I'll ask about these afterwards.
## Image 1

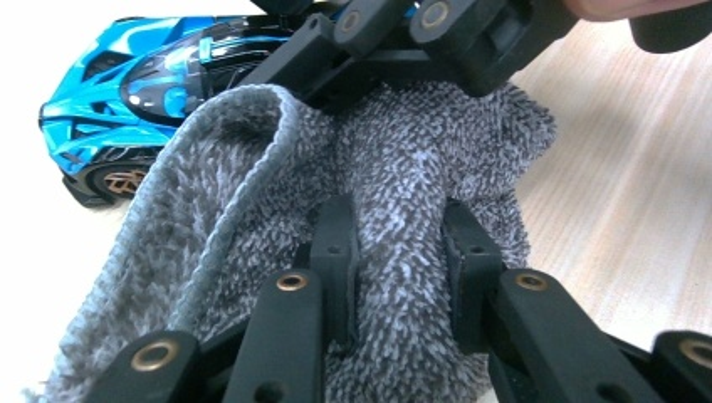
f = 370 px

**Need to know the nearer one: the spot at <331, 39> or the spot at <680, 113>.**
The spot at <331, 39>

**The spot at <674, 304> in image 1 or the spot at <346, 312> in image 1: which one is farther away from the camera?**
The spot at <674, 304> in image 1

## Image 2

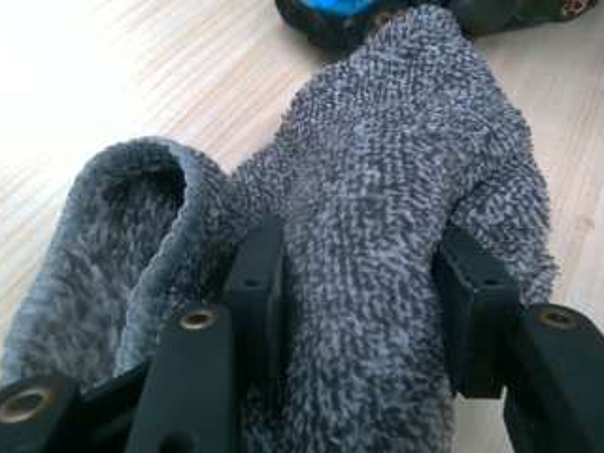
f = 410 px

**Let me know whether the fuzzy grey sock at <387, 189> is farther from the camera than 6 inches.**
Nope

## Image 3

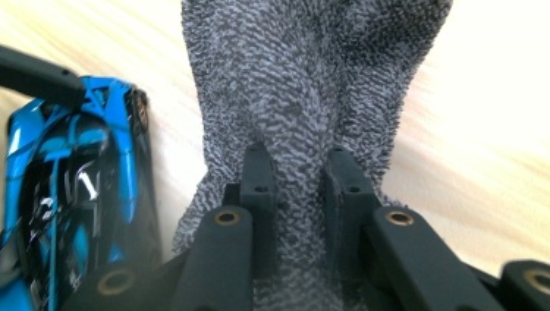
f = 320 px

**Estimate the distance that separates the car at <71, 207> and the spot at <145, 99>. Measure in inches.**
3.3 inches

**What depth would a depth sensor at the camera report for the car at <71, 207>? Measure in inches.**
5.2 inches

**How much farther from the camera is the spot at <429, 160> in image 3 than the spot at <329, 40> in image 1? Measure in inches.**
3.9 inches

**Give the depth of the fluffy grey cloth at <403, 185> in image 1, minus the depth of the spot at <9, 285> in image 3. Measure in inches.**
-1.9 inches

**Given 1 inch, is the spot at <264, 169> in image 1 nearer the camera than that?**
Nope

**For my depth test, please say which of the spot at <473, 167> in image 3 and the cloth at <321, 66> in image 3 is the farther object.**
The spot at <473, 167> in image 3

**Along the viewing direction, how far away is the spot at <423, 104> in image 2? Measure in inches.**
3.9 inches

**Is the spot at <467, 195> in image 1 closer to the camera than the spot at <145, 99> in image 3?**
Yep

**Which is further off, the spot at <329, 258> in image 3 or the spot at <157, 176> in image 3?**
The spot at <157, 176> in image 3

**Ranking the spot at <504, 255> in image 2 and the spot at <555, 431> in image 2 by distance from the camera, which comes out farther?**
The spot at <504, 255> in image 2

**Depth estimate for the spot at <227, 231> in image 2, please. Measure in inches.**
3.9 inches

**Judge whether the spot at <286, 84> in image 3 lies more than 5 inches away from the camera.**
Nope

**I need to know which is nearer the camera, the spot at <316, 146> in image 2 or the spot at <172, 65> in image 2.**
The spot at <316, 146> in image 2

